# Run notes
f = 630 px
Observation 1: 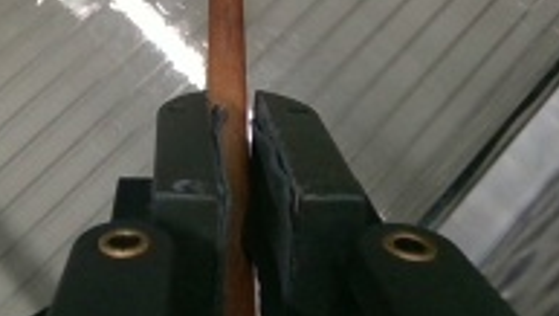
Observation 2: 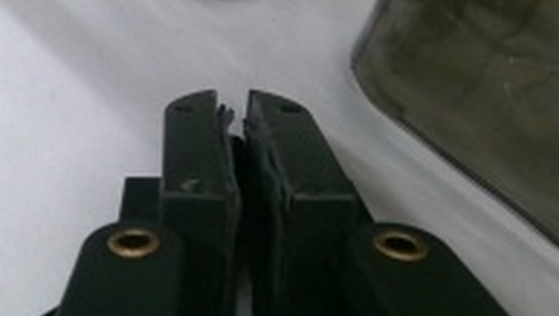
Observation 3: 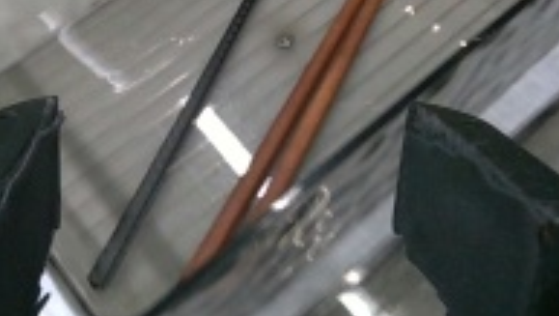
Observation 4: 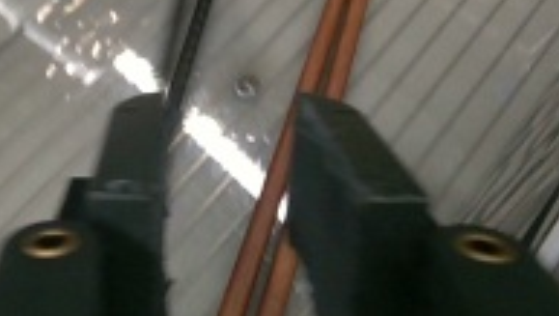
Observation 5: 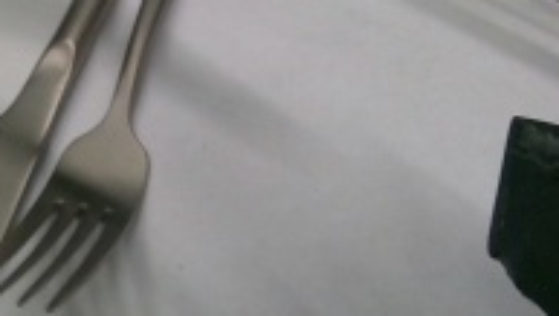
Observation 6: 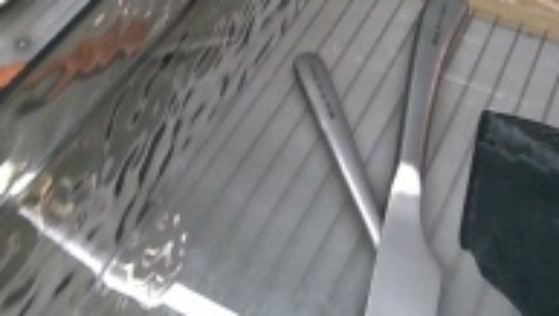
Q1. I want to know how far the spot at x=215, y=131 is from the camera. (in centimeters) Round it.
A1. 25 cm

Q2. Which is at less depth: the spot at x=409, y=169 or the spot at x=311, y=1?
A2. the spot at x=409, y=169

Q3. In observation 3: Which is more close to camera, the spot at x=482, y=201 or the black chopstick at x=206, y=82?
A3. the spot at x=482, y=201

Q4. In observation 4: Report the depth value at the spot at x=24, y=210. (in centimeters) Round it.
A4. 18 cm

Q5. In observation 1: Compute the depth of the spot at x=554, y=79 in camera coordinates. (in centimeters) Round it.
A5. 21 cm

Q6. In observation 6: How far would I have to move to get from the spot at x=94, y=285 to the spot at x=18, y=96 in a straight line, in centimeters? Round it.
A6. 8 cm

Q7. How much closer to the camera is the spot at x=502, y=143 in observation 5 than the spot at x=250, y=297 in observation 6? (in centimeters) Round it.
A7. 5 cm

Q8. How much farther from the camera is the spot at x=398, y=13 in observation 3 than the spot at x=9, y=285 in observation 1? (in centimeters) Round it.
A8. 11 cm

